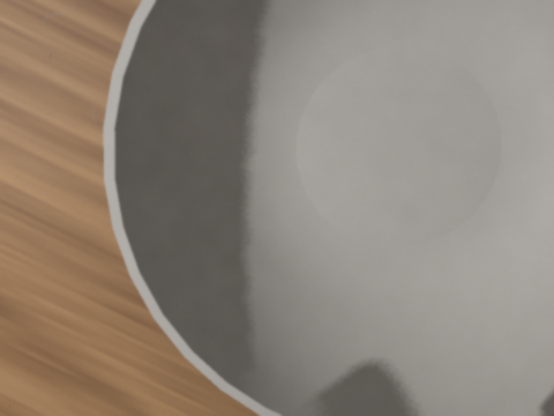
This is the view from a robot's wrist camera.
[request] dist the bowl located at column 391, row 199 to the point at column 180, row 97? I need it in cm. Answer in JSON.
[reply] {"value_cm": 7.4}
[request] How much distance separates the camera from the bowl located at column 391, row 199? I need it in cm. Answer in JSON.
[reply] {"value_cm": 20.7}
[request] What's the range from the camera to the point at column 157, row 105? I need it in cm. Answer in JSON.
[reply] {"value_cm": 18.0}
[request] Determine whether the point at column 454, row 56 is located at a distance greater than 9 cm from the camera. Answer in JSON.
[reply] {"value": true}
